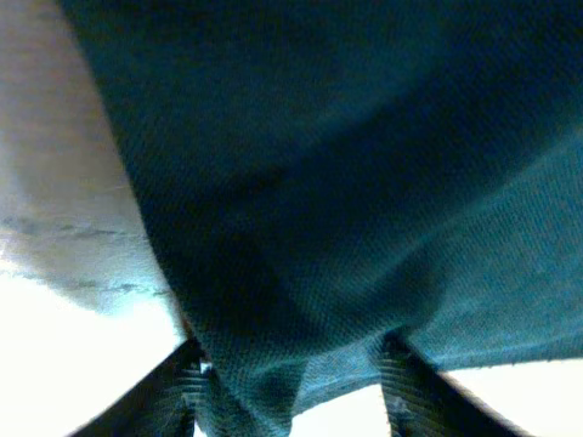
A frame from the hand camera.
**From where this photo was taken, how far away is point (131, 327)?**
I'd estimate 86 millimeters.

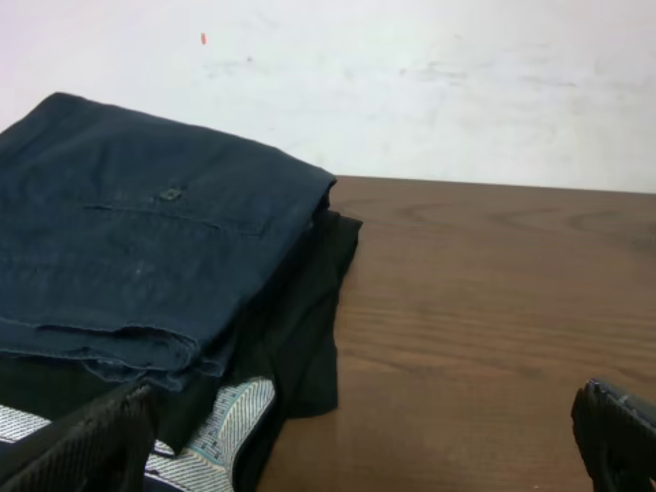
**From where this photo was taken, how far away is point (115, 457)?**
I'd estimate 85 millimeters.

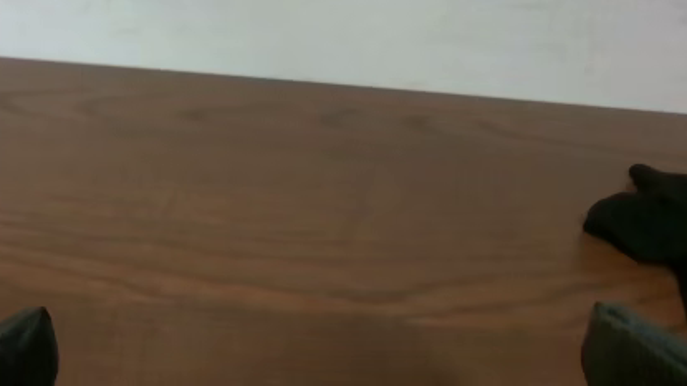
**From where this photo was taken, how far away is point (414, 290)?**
I'd estimate 350 millimeters.

